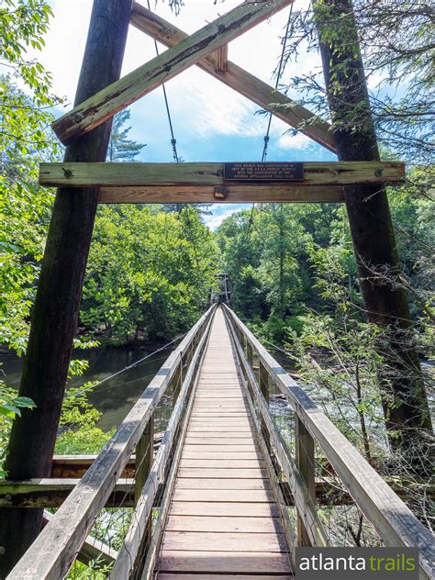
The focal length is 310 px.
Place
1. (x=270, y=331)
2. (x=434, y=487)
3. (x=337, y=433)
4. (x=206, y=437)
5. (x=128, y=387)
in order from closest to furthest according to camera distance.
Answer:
1. (x=337, y=433)
2. (x=434, y=487)
3. (x=206, y=437)
4. (x=128, y=387)
5. (x=270, y=331)

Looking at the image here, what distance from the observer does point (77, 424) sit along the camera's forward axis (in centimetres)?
929

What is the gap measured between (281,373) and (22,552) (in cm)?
237

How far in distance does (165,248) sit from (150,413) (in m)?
18.2

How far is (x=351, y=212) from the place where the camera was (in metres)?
2.89

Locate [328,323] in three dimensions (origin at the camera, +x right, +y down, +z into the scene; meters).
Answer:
(1.42, 0.43, 4.03)

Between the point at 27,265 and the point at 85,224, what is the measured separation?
3.44 ft

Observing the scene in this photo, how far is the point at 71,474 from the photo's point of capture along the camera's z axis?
2.74 m

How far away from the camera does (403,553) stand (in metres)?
0.71

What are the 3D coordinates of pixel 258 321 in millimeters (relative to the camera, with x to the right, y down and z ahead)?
(3449, 2674, 26500)

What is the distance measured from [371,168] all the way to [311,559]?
103 inches

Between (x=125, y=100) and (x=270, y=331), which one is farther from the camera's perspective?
(x=270, y=331)

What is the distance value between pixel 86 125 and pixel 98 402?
10916 millimetres

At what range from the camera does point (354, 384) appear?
11.0ft

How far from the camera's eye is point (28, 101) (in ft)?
12.1

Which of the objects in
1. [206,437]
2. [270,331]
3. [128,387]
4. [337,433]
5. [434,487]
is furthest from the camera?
[270,331]

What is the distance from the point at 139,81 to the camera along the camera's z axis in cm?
270

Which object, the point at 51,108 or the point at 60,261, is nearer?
the point at 60,261

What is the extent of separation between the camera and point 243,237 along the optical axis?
3231 cm

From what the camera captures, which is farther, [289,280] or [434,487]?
[289,280]

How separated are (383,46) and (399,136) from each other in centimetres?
76

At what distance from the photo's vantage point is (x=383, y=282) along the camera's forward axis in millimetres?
2740

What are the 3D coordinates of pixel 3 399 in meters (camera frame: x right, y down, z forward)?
(-1.22, 0.62, 1.78)
